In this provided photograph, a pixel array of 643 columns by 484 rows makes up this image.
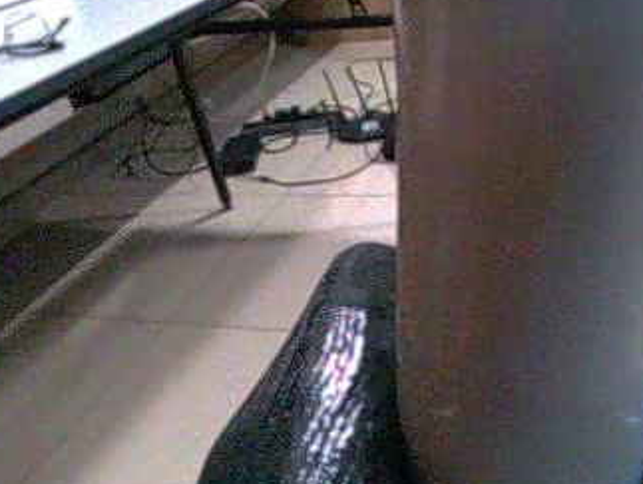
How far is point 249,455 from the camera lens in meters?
0.06

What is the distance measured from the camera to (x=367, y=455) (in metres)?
0.06

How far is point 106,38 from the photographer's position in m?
0.84

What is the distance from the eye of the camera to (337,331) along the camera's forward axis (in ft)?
0.23

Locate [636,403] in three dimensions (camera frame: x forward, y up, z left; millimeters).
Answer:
(55, -11, -22)

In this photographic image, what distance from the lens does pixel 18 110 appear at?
74.9 cm

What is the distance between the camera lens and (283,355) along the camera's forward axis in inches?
2.82

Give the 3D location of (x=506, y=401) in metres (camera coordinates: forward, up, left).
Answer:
(0.054, -0.011, -0.013)

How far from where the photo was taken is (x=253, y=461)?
62mm

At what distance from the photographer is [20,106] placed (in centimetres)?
74.5

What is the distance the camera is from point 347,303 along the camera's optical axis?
0.07 metres

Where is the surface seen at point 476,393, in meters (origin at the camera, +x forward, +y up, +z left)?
(0.055, -0.010, -0.011)
